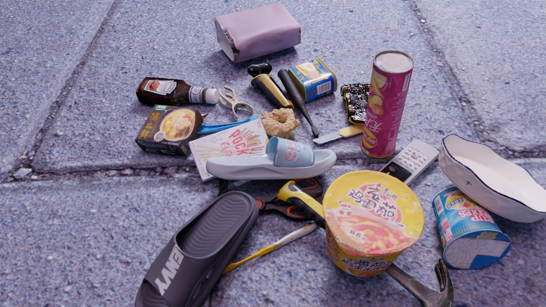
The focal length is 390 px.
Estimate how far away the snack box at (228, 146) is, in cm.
80.0
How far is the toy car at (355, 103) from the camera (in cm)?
88.1
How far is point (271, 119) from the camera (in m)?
0.846
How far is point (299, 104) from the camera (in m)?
0.883
